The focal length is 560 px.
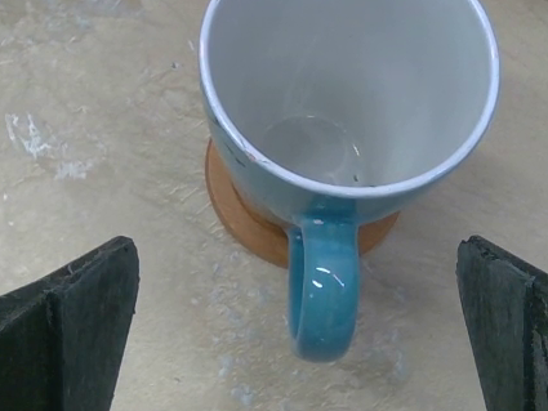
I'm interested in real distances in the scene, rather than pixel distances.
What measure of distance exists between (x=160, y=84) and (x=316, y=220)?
0.14 metres

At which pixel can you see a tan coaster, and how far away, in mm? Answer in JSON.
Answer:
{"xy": [243, 224], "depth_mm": 239}

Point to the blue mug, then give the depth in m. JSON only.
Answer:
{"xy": [350, 67], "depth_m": 0.207}

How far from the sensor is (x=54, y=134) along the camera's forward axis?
250 mm

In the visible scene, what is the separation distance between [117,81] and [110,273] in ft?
0.50

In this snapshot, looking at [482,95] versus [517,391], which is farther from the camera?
[482,95]

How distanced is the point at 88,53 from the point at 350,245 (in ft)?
0.56

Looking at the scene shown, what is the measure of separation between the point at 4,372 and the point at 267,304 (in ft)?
0.51

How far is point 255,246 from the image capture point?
23.8 cm

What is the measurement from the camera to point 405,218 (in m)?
0.25

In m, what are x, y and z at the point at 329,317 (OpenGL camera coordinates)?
(0.015, -0.030, -0.151)

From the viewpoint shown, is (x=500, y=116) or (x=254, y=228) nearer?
(x=254, y=228)

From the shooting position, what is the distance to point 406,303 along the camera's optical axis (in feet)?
0.79

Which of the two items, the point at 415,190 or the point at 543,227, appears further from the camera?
the point at 543,227

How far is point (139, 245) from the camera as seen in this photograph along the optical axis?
0.24 m

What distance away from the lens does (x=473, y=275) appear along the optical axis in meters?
0.14

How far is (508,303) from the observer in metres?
0.11

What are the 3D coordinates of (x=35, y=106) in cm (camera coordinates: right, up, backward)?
(-10.6, 4.4, -25.3)

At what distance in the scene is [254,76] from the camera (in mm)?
199
